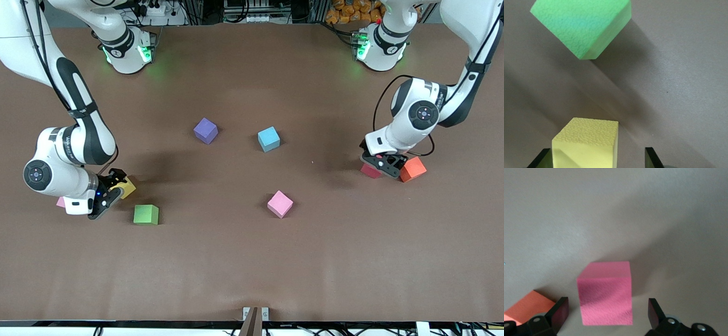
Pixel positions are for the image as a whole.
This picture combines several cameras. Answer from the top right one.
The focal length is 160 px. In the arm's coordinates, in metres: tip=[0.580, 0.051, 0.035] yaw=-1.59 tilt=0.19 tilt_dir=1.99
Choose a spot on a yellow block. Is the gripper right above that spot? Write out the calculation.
Yellow block: at (586, 155)
Spot straight below the gripper: (599, 149)
Gap right in the picture ≈ -0.007 m
Gap up in the picture ≈ 0.006 m (measured in the arm's xy plane; from this camera angle, the point appears below the landing spot)
Picture right, in the arm's axes = (cos(yaw), sin(yaw)) = (cos(-1.59), sin(-1.59)) = (-0.019, -1.000)
Picture up, in the arm's axes = (-sin(yaw), cos(yaw)) = (1.000, -0.019)
Move = gap right × picture right + gap up × picture up = -0.007 × (-0.019, -1.000) + 0.006 × (1.000, -0.019) = (0.006, 0.007) m
New position = tip + move = (0.580, 0.051) + (0.006, 0.007) = (0.586, 0.058) m
Length of the move = √(0.006² + 0.007²) = 0.009 m
Lined up (within 0.02 m)? 0.009 < 0.02, so yes
